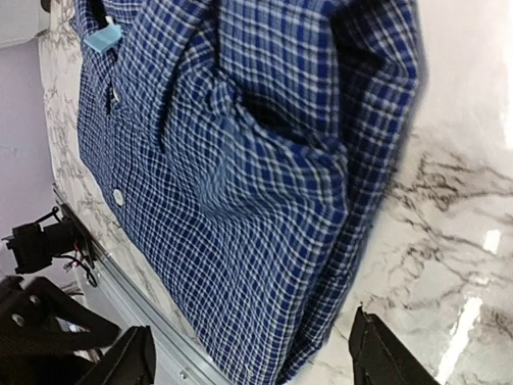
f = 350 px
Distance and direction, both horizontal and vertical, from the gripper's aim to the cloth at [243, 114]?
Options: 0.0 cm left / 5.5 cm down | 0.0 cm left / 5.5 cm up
0.0 cm left / 5.5 cm up

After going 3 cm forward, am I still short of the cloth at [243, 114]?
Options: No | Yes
Yes

